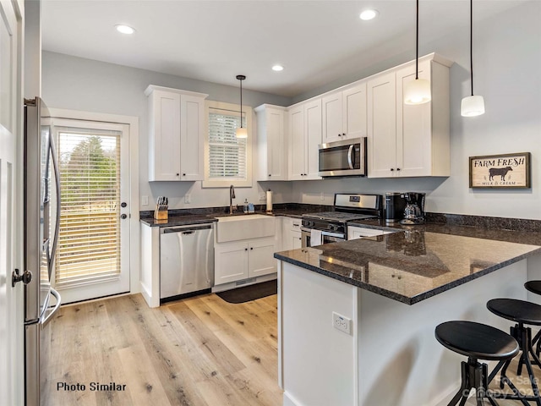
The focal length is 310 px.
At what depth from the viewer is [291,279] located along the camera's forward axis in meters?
1.72

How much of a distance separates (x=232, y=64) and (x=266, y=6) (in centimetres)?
123

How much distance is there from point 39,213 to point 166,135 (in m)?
2.43

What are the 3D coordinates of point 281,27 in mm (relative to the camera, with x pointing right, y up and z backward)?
(97, 1605, -2836)

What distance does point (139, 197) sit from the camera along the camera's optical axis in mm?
3766

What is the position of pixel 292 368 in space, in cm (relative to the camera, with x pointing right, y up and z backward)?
(12, -92, -172)

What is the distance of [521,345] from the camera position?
180 cm

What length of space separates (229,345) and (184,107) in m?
2.73

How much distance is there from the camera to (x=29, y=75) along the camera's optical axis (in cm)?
159

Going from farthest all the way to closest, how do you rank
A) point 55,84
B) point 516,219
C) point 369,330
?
point 55,84 > point 516,219 > point 369,330

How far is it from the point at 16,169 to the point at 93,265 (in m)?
2.62

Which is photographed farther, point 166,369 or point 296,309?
point 166,369

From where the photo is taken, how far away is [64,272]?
3.37m

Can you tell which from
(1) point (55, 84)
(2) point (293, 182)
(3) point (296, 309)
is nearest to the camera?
(3) point (296, 309)

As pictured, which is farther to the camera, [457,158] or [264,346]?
[457,158]

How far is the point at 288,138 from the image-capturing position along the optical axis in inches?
182

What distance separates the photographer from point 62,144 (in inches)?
131

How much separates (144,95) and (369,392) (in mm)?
3791

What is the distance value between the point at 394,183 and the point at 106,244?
341cm

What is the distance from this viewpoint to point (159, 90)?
3596mm

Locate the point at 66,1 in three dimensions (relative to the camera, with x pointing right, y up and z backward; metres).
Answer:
(-1.59, 1.57, -2.41)

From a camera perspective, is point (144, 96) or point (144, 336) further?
point (144, 96)

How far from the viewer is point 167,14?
8.56ft
